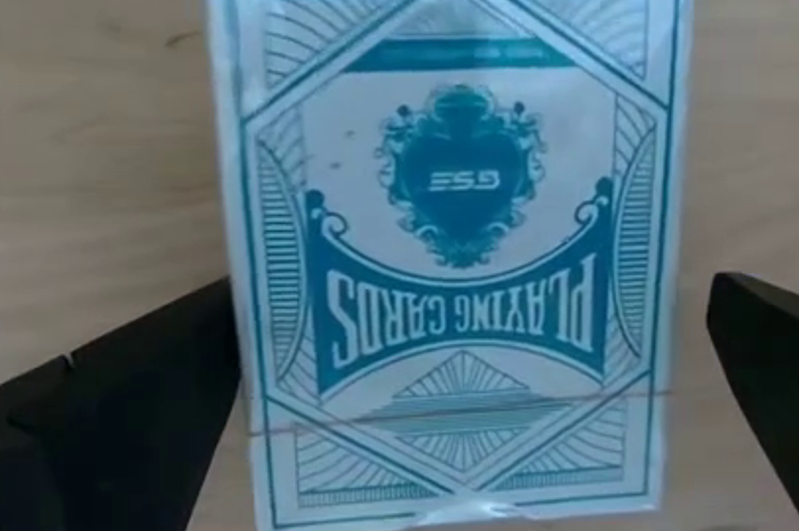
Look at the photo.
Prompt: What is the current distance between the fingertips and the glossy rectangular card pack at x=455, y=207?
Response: 3.3cm.

